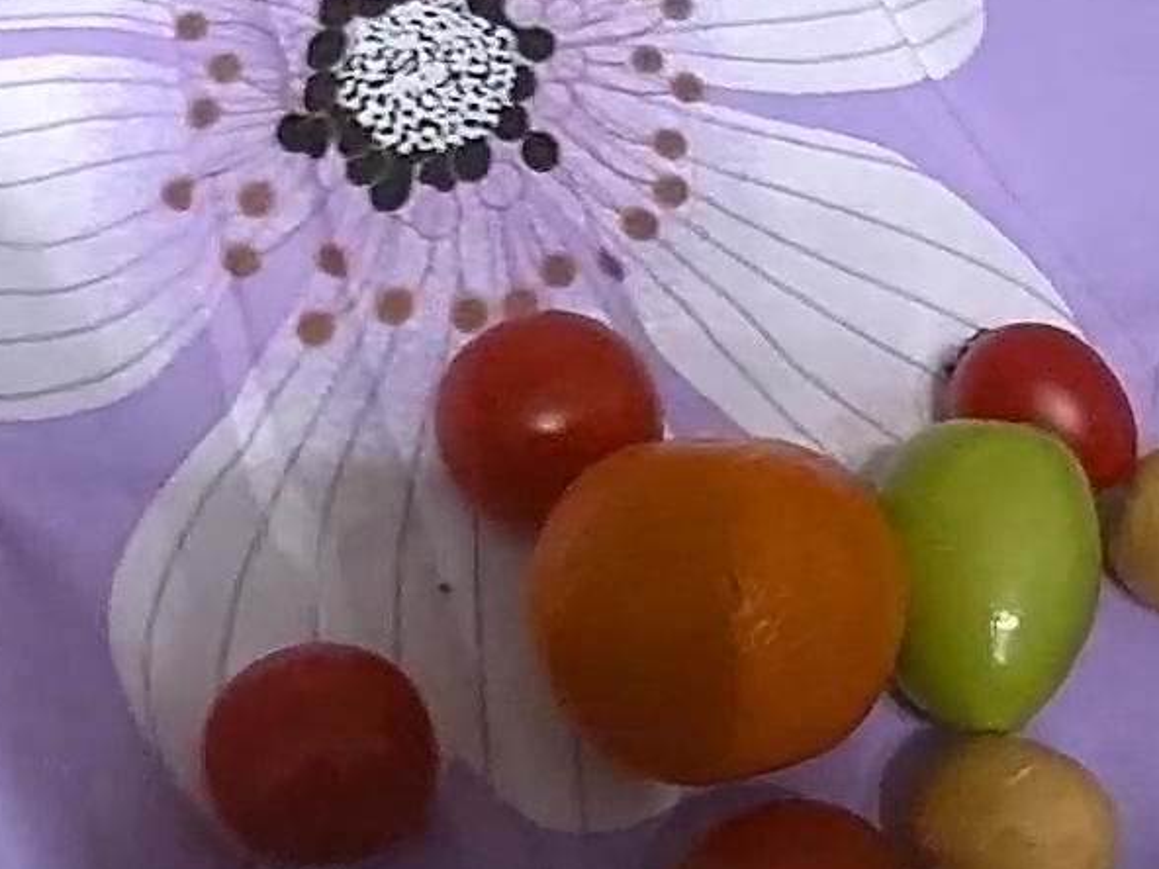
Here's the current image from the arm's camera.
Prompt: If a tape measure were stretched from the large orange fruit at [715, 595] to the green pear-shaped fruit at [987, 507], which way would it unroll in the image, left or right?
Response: right

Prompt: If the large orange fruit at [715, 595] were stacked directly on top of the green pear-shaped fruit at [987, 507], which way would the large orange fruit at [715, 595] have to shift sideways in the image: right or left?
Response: right

